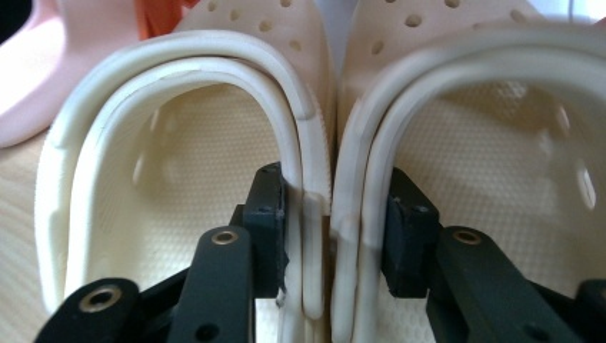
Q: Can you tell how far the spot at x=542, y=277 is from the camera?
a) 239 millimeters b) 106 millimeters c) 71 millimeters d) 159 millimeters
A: b
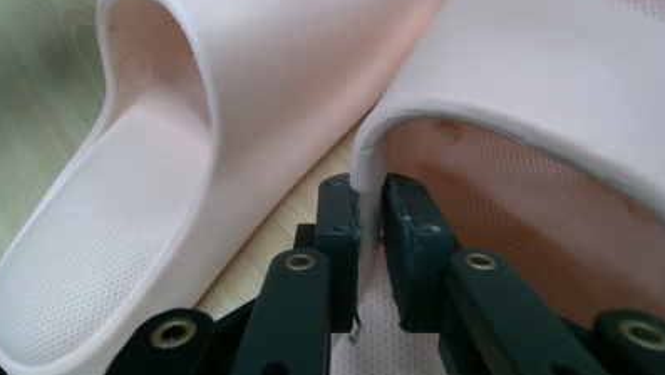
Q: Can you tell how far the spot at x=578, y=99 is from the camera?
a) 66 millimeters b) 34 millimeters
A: a
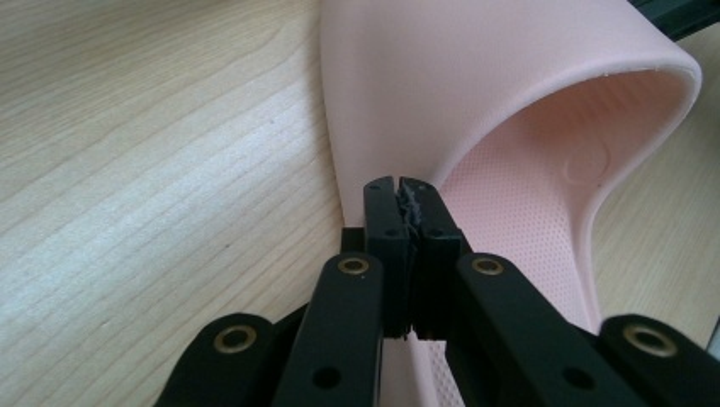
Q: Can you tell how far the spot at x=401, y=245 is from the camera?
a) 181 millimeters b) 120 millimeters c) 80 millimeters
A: c
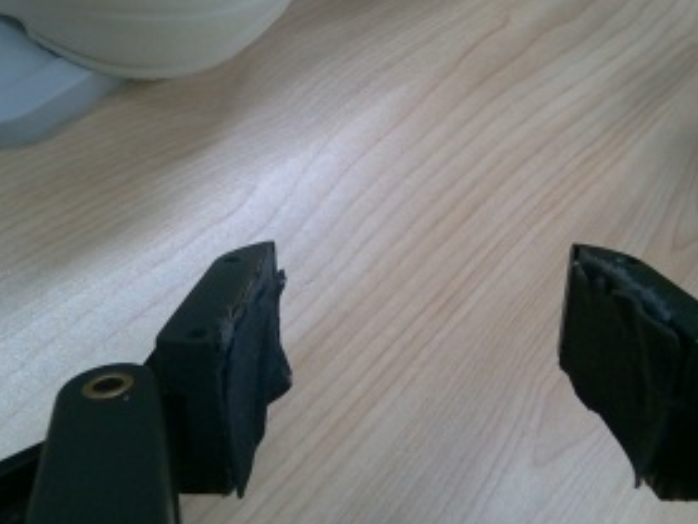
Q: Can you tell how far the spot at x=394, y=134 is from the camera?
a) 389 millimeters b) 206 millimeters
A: b
